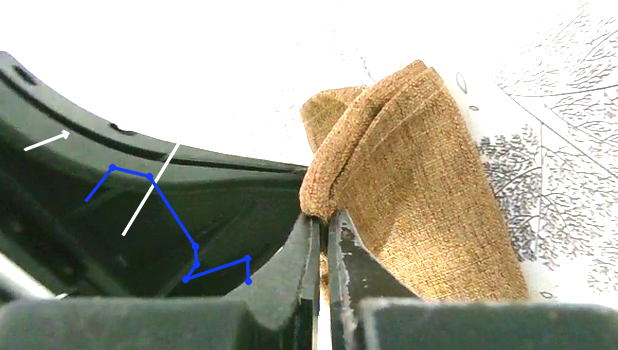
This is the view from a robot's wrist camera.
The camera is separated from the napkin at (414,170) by 159 mm.
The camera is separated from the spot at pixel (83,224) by 131 mm.
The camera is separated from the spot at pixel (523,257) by 159 mm.
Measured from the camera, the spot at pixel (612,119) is 132 mm away.
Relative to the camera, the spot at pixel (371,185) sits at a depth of 154 mm.
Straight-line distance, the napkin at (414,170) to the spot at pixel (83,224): 105 mm.
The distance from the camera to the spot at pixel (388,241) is 167 mm.
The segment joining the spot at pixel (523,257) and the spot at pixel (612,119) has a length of 55 mm.
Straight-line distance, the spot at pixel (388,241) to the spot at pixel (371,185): 26 mm.
